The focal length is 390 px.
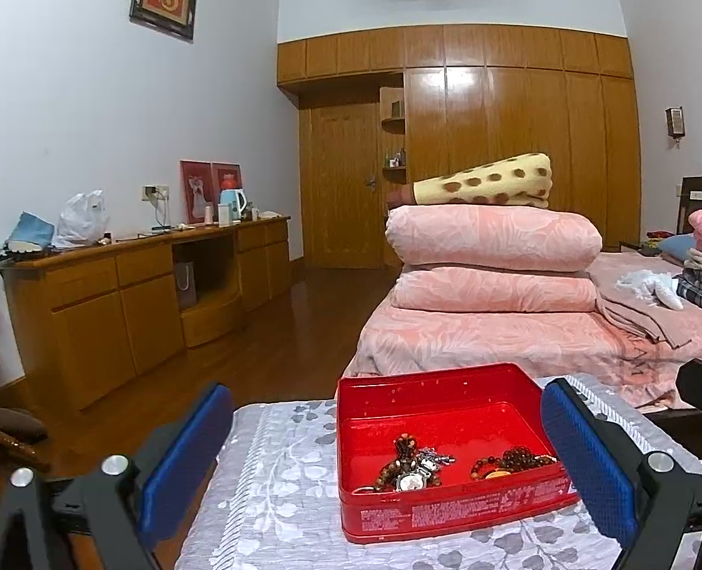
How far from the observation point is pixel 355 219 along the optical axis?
159.75 inches

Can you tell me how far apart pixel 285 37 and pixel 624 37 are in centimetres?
351.4

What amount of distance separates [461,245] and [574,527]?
0.862 m

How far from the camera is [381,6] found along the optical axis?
310.4 cm

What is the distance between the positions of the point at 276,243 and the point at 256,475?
2573mm

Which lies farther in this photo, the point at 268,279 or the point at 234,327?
the point at 268,279

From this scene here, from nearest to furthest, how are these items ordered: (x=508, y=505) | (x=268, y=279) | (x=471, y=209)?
1. (x=508, y=505)
2. (x=471, y=209)
3. (x=268, y=279)

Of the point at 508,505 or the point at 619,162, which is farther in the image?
the point at 619,162

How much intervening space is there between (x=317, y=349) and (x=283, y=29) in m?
3.388

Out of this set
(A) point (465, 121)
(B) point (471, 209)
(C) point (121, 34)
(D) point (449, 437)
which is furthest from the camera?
(A) point (465, 121)

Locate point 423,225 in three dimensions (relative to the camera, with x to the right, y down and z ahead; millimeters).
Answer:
(207, -169, 1076)

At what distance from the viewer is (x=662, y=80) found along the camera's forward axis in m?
2.079

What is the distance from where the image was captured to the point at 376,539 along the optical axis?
0.292m

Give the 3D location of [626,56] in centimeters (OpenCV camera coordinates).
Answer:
(262.6, -223.2, 251.4)

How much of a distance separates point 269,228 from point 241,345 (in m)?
1.026

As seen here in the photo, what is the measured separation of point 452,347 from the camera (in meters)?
0.907

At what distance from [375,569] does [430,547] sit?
5.6 cm

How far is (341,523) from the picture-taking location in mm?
305

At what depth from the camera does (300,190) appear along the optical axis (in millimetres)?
4228

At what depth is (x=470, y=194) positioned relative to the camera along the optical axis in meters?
1.076

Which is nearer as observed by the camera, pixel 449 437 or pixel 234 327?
pixel 449 437

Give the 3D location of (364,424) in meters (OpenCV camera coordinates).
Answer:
(0.016, 0.190, 0.501)

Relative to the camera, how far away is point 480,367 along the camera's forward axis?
0.502m
